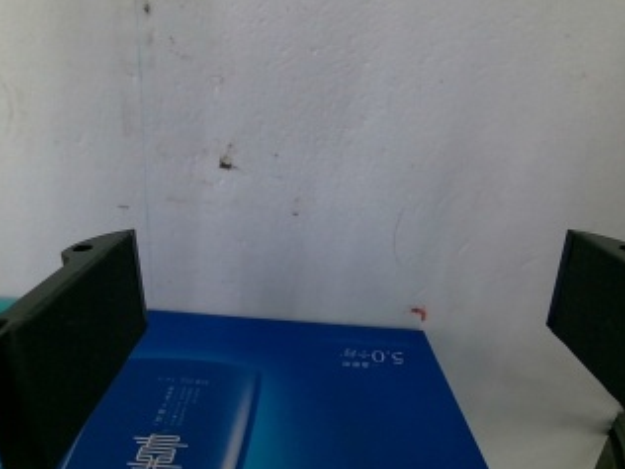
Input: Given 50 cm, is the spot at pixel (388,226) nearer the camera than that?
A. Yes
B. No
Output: A
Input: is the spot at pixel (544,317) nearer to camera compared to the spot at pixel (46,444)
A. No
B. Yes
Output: A
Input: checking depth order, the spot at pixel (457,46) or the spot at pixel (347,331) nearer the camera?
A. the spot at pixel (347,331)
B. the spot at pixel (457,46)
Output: B
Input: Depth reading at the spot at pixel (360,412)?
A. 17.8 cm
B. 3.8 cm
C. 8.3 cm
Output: A
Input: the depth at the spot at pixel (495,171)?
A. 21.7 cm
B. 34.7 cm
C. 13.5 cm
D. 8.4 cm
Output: A
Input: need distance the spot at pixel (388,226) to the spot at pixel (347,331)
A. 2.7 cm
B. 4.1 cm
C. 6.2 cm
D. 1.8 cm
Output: C
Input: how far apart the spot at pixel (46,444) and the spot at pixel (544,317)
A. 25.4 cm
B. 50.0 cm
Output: A
